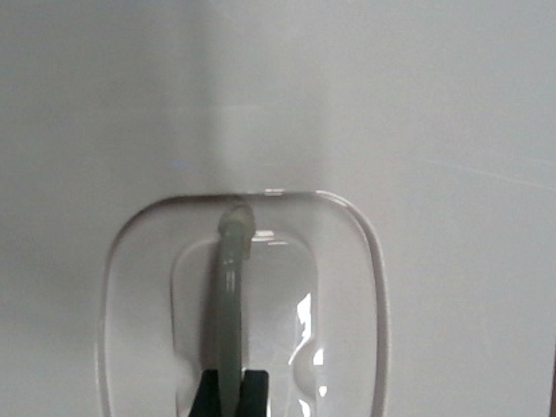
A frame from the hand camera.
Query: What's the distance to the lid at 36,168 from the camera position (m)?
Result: approx. 0.204 m
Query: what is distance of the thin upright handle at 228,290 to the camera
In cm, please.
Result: approx. 18.6 cm
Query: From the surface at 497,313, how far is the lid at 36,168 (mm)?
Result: approx. 213 mm
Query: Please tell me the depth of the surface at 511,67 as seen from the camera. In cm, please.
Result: approx. 22.6 cm
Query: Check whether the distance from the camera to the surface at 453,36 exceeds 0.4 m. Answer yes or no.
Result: no
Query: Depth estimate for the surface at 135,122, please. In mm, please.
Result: approx. 200 mm
